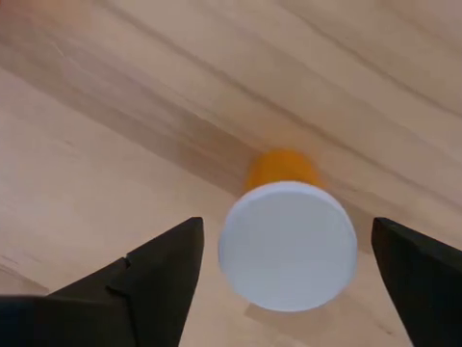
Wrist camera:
**Question:** What's the depth to the white cap at (289, 237), in millimeters? Roughly is fine. Say it as you would aloud.
**Answer:** ninety-nine millimetres

